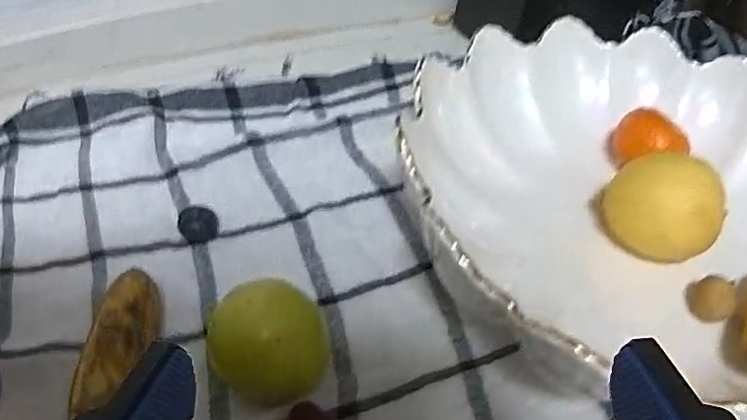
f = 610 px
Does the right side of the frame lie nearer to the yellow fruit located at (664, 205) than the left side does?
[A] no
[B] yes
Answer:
[B]
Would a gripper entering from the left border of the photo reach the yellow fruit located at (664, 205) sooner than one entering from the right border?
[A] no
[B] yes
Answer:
[A]
